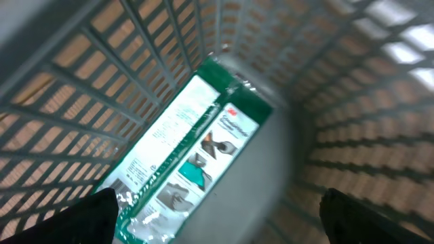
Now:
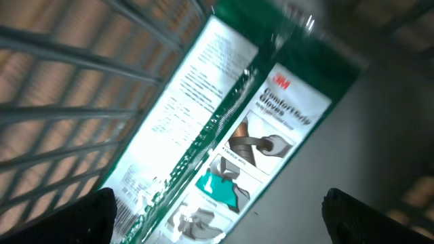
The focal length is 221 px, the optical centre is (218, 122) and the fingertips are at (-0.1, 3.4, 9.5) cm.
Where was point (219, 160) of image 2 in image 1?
[194, 154]
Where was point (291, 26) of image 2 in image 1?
[237, 83]
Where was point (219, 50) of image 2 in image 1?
[198, 92]
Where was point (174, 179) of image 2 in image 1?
[165, 167]
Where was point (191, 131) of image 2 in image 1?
[178, 137]
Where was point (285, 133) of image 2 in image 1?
[233, 140]
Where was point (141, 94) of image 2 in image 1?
[150, 111]
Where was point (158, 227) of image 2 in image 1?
[150, 201]
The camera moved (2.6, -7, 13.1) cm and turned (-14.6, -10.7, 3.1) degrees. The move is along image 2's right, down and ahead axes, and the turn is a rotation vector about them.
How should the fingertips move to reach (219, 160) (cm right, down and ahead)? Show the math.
Same point in image 1: (194, 154)
Lens distortion: small
Without the rotation = (194, 154) rotated by (14.6, 10.7, -3.1) degrees = (236, 97)
Shift in y = 97 − 160 = -63 px
Pixels from centre = 97 − 122 = -25 px
Depth = (focal length × move down − pixels from centre × move ahead) ÷ shift = (221 × (-7) − (-25) × 13.1) ÷ (-63) = (-1547 − (-327.5)) ÷ (-63) = -1219.5 ÷ (-63) = 19.4 cm
Right of the camera = (x − centre x) × depth ÷ focal length = (219 − 218) × 19.4 ÷ 221 = 0.1 cm
Down from the camera = (y − centre y) × depth ÷ focal length = (160 − 122) × 19.4 ÷ 221 = 3.3 cm
Offset = (right, down, depth) − fingertips = (0.1, 3.3, 19.4) − (-0.1, 3.4, 9.5) = (0.2, -0.1, 9.9) cm
If I closed now, would that point be between the fingertips? no
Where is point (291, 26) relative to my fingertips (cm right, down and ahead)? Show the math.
Same point in image 1: (237, 83)
Lens distortion: small
Without the rotation = (237, 83) rotated by (14.6, 10.7, -3.1) degrees = (279, 16)
Shift in x = 279 − 291 = -12 px
Pixels from centre = 279 − 218 = 61 px
Depth = (focal length × move right − pixels from centre × move ahead) ÷ shift = (221 × 2.6 − 61 × 13.1) ÷ (-12) = (574.6 − 799.1) ÷ (-12) = -224.5 ÷ (-12) = 18.7 cm
Right of the camera = (x − centre x) × depth ÷ focal length = (291 − 218) × 18.7 ÷ 221 = 6.2 cm
Down from the camera = (y − centre y) × depth ÷ focal length = (26 − 122) × 18.7 ÷ 221 = -8.1 cm
Offset = (right, down, depth) − fingertips = (6.2, -8.1, 18.7) − (-0.1, 3.4, 9.5) = (6.3, -11.5, 9.2) cm
If I closed now, would that point be between the fingertips? no
